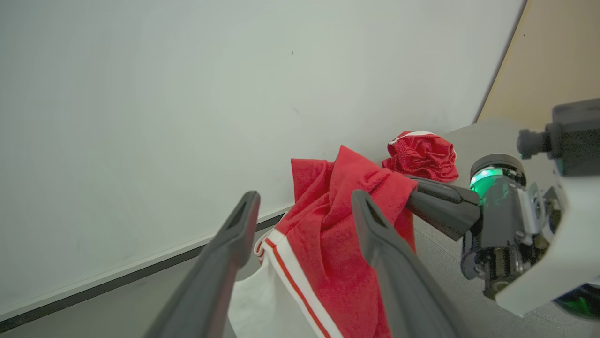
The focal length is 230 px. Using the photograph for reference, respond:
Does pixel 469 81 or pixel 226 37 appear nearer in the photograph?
pixel 226 37

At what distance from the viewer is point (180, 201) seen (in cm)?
65.1

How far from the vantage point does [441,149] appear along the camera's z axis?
52.7cm

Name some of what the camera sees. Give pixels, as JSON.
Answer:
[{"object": "hanging garment", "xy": [338, 244]}]

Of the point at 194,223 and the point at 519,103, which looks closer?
the point at 194,223

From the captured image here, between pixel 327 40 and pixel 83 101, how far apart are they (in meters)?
0.612

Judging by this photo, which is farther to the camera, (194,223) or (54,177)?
(194,223)

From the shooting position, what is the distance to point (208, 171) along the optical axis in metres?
0.655

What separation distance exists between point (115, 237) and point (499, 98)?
1.891 m

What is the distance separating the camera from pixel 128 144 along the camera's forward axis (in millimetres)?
513

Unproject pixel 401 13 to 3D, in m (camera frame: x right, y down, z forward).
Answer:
(0.343, -0.562, 0.756)

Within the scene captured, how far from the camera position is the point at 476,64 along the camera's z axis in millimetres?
1178

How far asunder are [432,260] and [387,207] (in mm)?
360

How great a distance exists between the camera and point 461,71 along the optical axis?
3.697ft

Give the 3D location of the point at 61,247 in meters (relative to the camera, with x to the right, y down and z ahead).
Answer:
(-0.585, 0.165, 0.530)

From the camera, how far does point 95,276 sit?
2.008ft

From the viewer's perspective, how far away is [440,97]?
1139 mm

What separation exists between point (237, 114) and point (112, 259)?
53.3 cm
